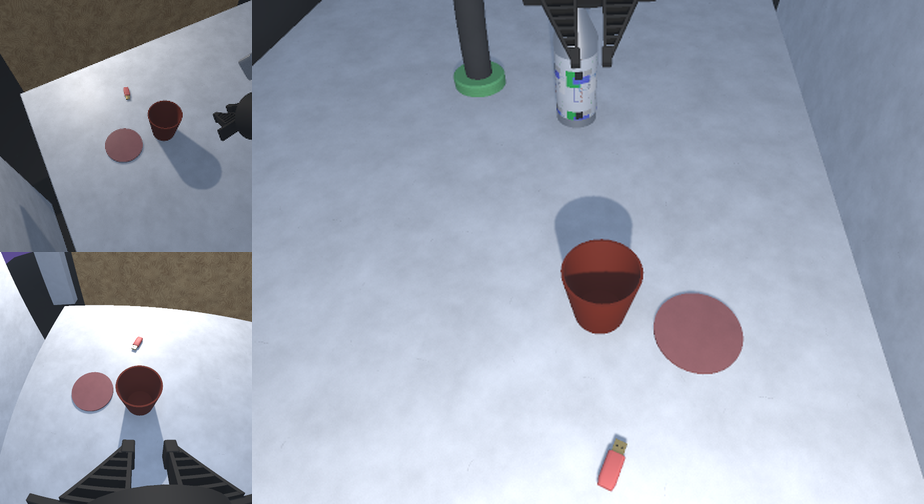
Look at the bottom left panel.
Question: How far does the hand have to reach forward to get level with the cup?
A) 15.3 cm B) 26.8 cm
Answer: B

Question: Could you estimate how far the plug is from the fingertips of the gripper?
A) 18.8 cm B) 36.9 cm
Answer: B

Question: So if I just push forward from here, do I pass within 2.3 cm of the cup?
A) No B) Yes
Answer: A

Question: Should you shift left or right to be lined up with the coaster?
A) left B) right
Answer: A

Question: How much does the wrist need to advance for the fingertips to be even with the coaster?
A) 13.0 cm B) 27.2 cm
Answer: B

